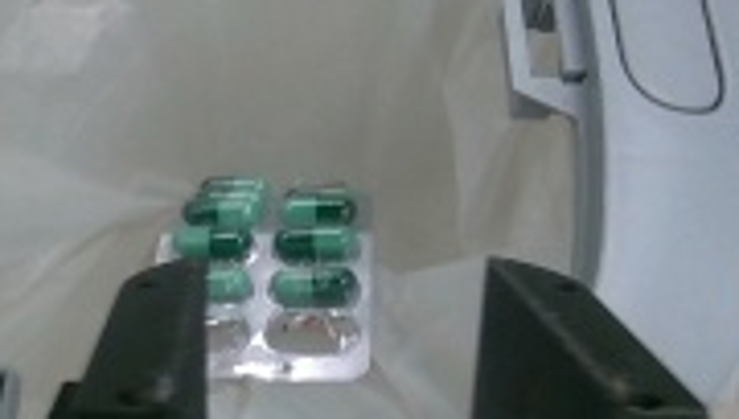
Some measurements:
**how much behind pixel (626, 314) is the white bag at (219, 43)**
Around 0.096 meters.

**which is nearer, pixel (687, 301) or pixel (724, 71)**
Pixel (687, 301).

**distance from camera to pixel (708, 355)?**
Around 0.152 meters.

